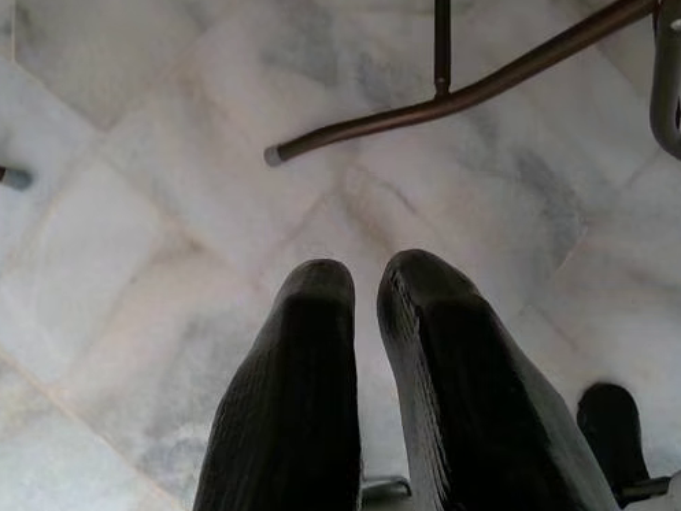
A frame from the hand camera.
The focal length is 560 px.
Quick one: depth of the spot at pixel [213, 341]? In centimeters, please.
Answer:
69.1
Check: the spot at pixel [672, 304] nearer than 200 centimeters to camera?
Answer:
Yes.
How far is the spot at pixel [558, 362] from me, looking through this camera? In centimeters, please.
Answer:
68.5
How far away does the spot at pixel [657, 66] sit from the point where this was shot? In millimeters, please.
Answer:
443
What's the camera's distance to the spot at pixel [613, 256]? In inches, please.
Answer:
27.9
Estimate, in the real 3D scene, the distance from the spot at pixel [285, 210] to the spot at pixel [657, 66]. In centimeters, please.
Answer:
43.6
